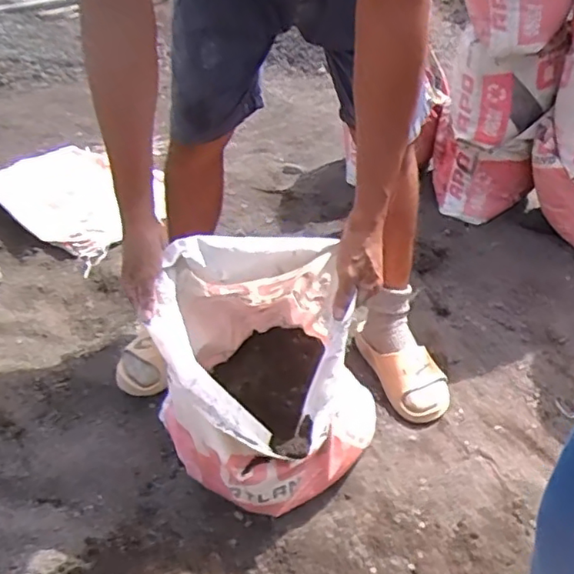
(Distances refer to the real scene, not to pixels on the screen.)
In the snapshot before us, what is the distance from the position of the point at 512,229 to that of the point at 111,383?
3.717 ft

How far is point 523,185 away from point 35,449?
1.38 metres

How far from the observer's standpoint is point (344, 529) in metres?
0.91

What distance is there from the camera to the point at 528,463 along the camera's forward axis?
103.5 centimetres

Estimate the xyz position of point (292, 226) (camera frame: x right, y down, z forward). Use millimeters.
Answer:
(17, -173, 1708)

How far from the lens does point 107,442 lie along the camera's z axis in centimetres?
104.5

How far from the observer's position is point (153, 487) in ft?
3.17

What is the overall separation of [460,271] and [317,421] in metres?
0.84

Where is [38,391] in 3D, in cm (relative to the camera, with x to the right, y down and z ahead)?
(-46.4, 19.5, 111.2)

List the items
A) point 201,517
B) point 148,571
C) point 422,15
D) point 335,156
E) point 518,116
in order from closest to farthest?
point 422,15 → point 148,571 → point 201,517 → point 518,116 → point 335,156

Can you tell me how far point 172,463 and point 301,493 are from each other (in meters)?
0.26

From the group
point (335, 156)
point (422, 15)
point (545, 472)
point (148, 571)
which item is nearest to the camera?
point (422, 15)

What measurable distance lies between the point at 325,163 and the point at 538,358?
1026mm

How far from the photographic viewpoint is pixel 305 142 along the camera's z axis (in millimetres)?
2172

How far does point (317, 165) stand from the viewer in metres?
2.00

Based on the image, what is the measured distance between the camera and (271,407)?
36.90 inches

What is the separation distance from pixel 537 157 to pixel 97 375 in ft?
3.87

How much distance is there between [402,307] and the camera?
1181mm

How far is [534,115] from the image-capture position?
1521 mm

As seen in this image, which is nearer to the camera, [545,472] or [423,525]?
[423,525]

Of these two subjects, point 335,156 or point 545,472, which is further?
point 335,156

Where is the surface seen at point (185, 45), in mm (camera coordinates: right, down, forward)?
(-159, -378, 932)

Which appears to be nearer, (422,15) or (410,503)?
(422,15)
